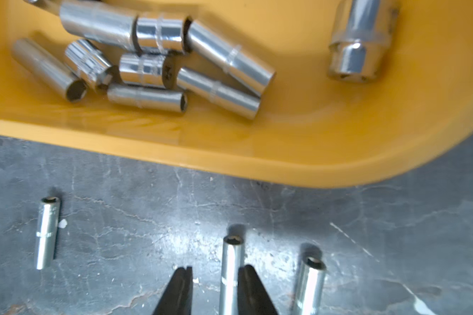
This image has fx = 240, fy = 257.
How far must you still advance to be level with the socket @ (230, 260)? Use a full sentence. The approach depth from the fingertips to the socket @ (230, 260) is about 1.1 in.
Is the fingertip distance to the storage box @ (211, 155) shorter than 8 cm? Yes
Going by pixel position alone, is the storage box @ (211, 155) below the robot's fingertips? No.
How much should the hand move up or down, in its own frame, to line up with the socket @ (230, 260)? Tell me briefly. The gripper should go 1.0 in down.
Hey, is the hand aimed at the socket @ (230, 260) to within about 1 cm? No
